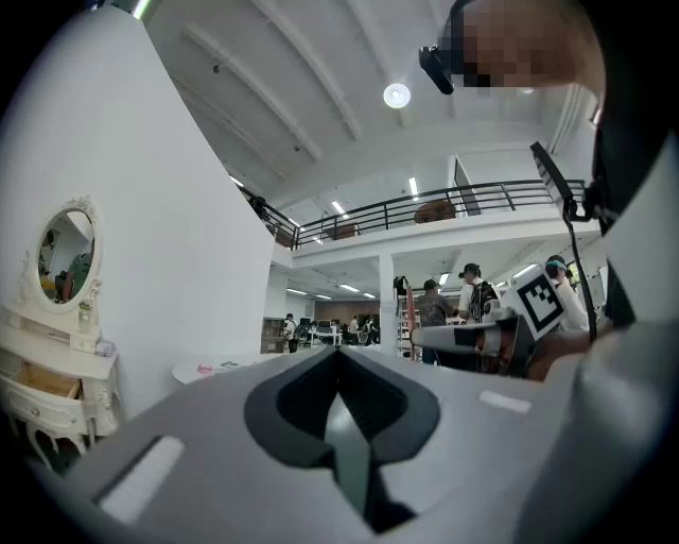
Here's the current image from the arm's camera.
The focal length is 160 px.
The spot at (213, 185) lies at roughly 1.163 m from the camera.
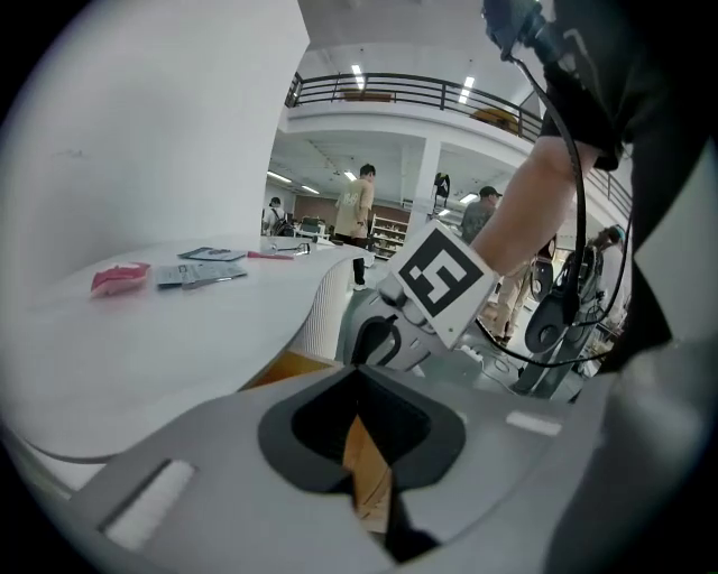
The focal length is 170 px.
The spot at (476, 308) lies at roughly 0.104 m from the camera.
